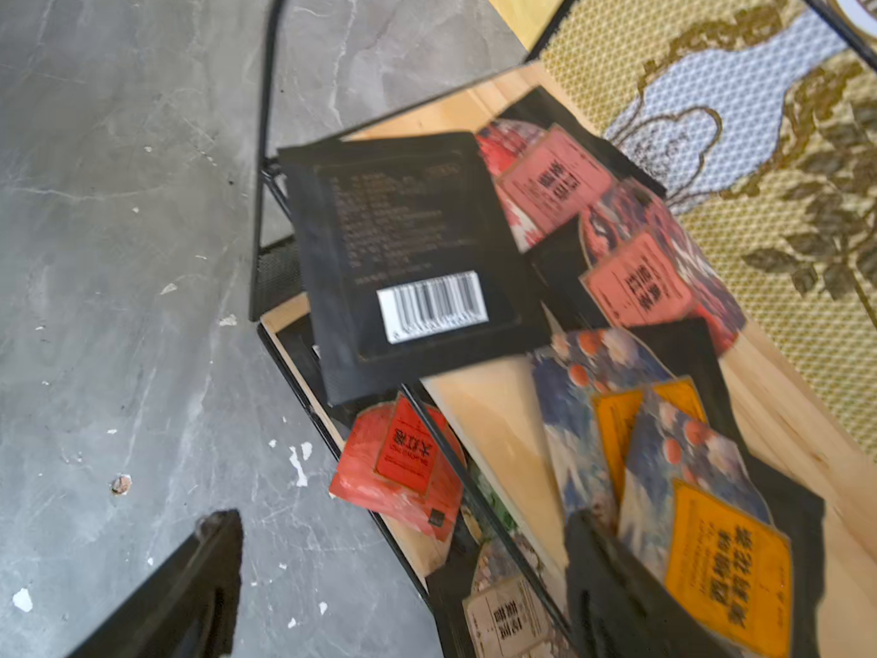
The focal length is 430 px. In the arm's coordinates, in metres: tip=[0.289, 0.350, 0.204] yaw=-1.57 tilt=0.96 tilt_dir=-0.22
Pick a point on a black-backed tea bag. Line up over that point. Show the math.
Black-backed tea bag: pixel (413, 275)
Where the gripper would land: (304, 524)
Offset right in the picture ≈ 0.011 m
Offset up in the picture ≈ 0.071 m
Picture right, in the arm's axes = (cos(yaw), sin(yaw)) = (cos(-1.57), sin(-1.57)) = (0.001, -1.000)
Picture up, in the arm's axes = (-sin(yaw), cos(yaw)) = (1.000, 0.001)
Move = offset right × picture right + offset up × picture up = 0.011 × (0.001, -1.000) + 0.071 × (1.000, 0.001) = (0.071, -0.011) m
Goal = tip + move = (0.289, 0.350) + (0.071, -0.011) = (0.360, 0.339) m
Length of the move = √(0.071² + (-0.011)²) = 0.072 m
Already lined up (within 0.02 m)? 0.072 ≥ 0.02, so no
